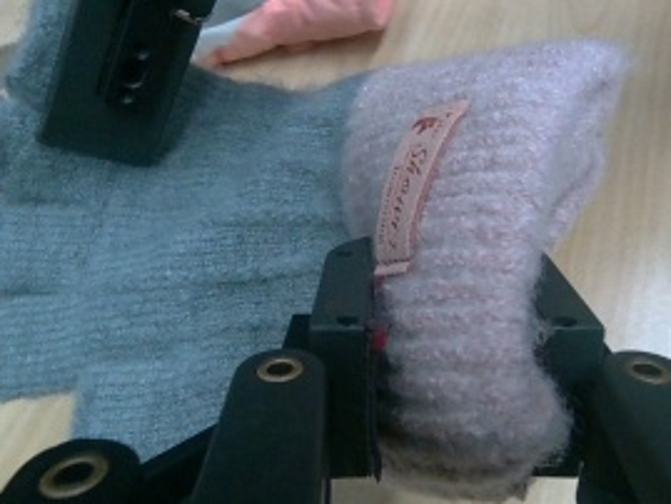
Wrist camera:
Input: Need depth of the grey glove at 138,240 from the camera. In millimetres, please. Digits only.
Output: 128
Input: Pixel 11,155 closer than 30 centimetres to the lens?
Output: yes
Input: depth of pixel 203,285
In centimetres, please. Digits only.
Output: 11.5
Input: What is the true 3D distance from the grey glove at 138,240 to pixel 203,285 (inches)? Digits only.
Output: 0.9
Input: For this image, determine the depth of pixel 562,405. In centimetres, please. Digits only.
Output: 7.3
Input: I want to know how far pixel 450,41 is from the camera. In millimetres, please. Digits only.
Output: 300
